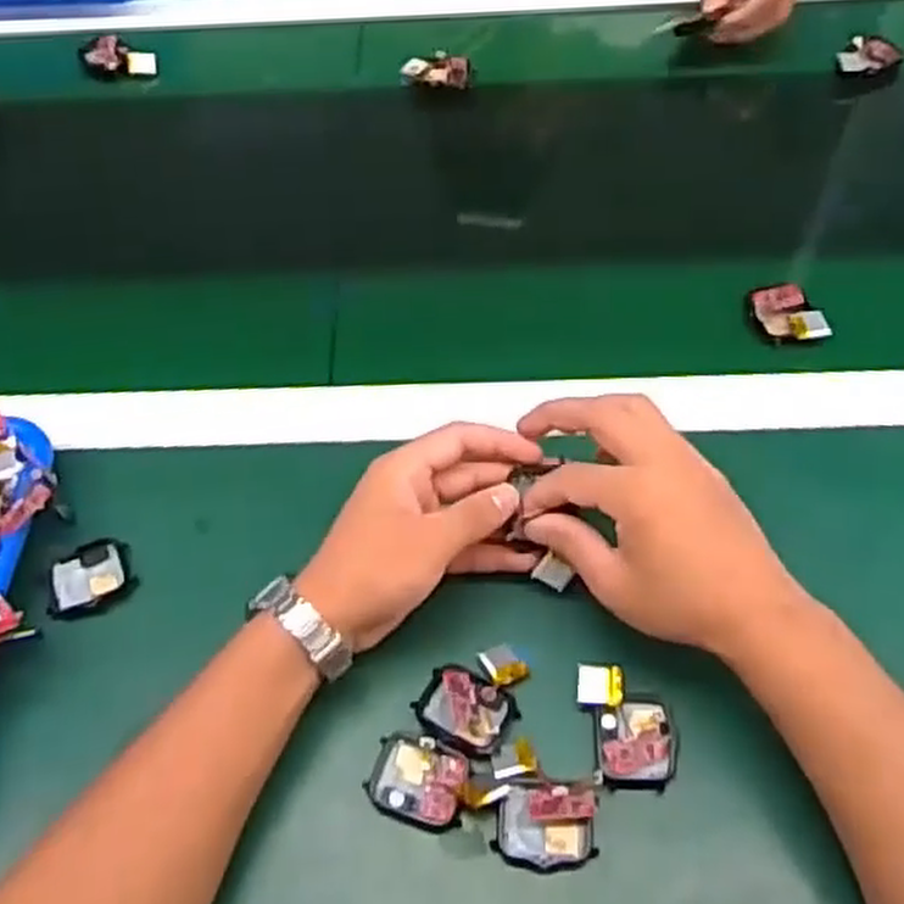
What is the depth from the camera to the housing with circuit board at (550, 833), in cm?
44.4
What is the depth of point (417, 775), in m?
0.46
